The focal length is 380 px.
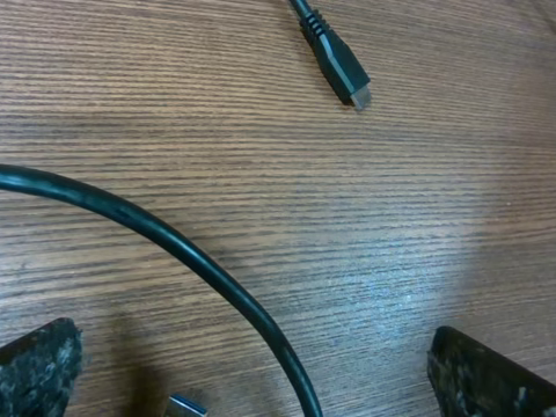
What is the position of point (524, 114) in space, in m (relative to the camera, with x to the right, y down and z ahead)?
(0.137, -0.053, 0.214)

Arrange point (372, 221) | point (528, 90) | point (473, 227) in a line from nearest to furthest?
point (372, 221) < point (473, 227) < point (528, 90)

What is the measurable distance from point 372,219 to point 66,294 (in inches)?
4.62

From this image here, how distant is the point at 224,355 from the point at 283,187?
0.213ft

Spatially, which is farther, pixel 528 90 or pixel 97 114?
pixel 528 90

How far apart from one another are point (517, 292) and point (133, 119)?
0.189 metres

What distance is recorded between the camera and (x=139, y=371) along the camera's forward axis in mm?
115

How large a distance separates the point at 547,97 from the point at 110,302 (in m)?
0.255

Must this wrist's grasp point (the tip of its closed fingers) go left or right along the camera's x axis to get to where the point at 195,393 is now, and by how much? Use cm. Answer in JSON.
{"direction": "left", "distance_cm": 2.1}

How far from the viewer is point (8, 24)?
11.9 cm

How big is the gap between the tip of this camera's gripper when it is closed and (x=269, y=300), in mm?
41

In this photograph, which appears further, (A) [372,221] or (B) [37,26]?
(A) [372,221]

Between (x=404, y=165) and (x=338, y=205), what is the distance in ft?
0.137

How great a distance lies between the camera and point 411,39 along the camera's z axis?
7.48 inches

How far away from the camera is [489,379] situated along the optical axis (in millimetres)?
74

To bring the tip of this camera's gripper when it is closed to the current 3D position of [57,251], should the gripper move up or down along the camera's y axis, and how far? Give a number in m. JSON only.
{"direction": "up", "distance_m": 0.021}

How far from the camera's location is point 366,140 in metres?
0.167

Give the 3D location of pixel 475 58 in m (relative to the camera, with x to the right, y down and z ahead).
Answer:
(0.107, -0.081, 0.207)

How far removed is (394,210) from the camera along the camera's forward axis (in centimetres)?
16.6

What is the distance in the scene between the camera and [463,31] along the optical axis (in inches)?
8.15

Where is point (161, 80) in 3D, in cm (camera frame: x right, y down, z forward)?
(-4.3, -4.7, 13.6)

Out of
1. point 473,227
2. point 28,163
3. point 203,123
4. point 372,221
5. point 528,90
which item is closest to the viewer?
point 28,163

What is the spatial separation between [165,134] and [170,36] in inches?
1.57

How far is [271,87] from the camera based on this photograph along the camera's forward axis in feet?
0.503

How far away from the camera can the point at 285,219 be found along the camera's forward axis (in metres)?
0.145

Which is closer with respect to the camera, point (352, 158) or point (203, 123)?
point (203, 123)

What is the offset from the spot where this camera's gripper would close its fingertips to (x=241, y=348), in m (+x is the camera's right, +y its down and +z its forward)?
(-0.007, 0.014, 0.034)
